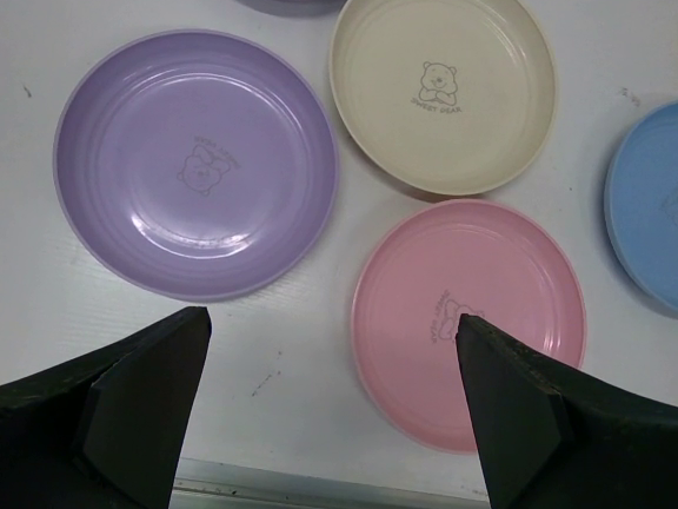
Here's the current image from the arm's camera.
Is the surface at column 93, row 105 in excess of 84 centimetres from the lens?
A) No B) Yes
A
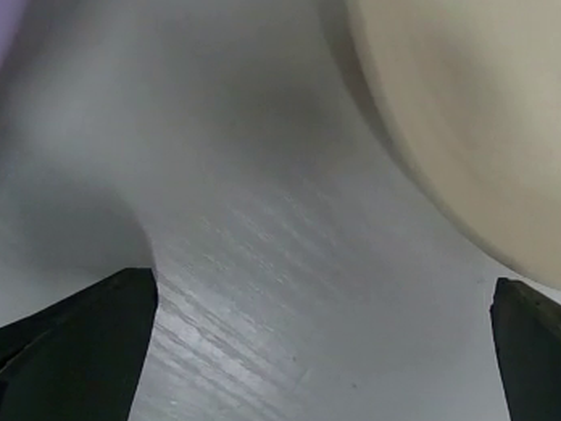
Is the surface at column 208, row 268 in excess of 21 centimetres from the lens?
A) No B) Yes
A
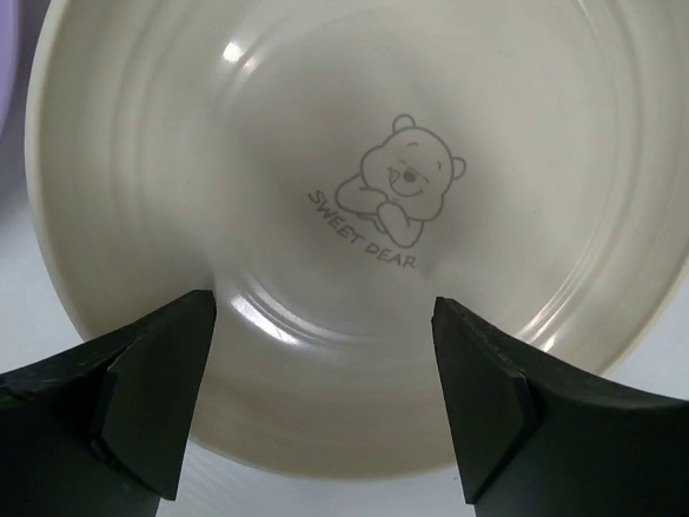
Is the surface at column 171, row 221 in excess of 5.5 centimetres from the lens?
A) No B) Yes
B
